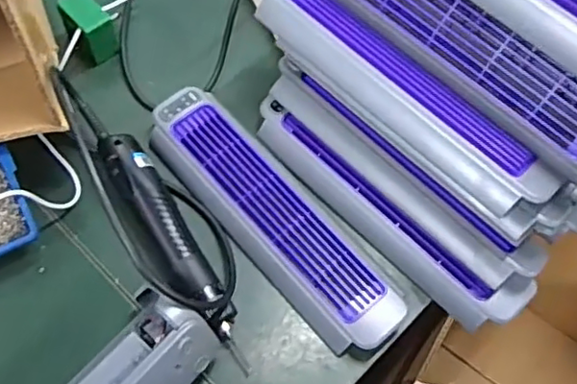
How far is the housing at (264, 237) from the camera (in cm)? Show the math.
Opposite edges: (166, 99), (384, 343)
True size parallel to the image plane ≈ 30.1 cm
Size in the image = √((384 − 166)² + (343 − 99)²) = 327 px
Focal length ≈ 620 px
Depth = focal length × true size / size in the image = 620 × 30.1 / 327 = 57.1 cm
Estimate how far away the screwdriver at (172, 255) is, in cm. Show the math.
Opposite edges: (109, 134), (247, 375)
True size parallel to the image plane ≈ 24.1 cm
Size in the image = √((247 − 109)² + (375 − 134)²) = 278 px
Depth = focal length × true size / size in the image = 620 × 24.1 / 278 = 53.7 cm
